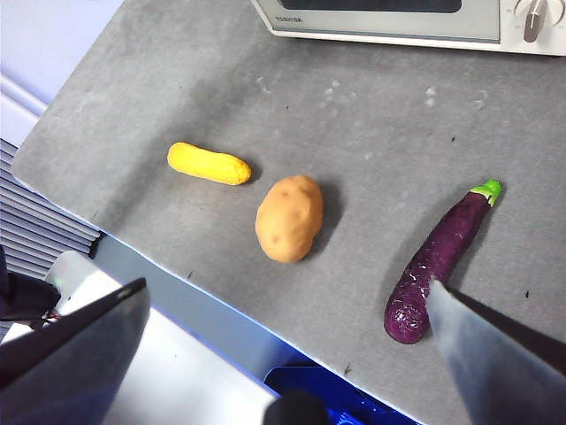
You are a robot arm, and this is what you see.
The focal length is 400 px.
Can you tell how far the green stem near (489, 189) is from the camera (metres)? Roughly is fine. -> 0.35 metres
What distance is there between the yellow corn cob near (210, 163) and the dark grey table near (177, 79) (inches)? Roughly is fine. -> 9 inches
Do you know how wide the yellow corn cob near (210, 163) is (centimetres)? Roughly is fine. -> 3 centimetres
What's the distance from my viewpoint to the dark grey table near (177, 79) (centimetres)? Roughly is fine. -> 65 centimetres
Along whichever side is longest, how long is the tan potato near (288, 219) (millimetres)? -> 91 millimetres
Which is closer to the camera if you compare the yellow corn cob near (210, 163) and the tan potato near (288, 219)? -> the tan potato
